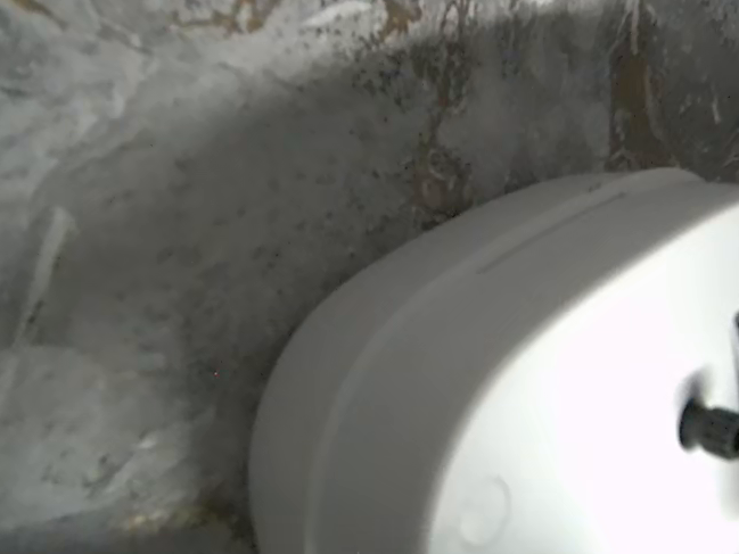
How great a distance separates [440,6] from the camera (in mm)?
112

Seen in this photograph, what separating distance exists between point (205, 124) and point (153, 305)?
2.1 cm

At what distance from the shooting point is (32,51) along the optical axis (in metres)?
0.09

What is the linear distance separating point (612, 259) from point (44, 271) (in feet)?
0.20

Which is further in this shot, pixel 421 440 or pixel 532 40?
pixel 532 40

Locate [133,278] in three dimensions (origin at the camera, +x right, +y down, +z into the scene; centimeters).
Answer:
(-2.7, 0.0, 9.3)

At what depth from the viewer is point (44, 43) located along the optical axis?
86 mm

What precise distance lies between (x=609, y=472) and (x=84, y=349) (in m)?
0.06

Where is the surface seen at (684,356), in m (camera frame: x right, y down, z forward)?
(0.039, 0.009, 0.088)

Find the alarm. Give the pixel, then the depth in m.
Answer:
(506, 517), 0.075 m

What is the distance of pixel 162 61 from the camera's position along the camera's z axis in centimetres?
9.3

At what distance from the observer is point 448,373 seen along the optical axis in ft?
0.25

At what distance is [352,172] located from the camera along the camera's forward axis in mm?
107

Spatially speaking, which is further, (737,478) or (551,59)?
(551,59)

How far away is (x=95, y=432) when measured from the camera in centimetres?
9.3

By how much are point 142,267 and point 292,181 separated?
2.1cm

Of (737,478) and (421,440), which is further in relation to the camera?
(737,478)

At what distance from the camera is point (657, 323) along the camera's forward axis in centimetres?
8.5
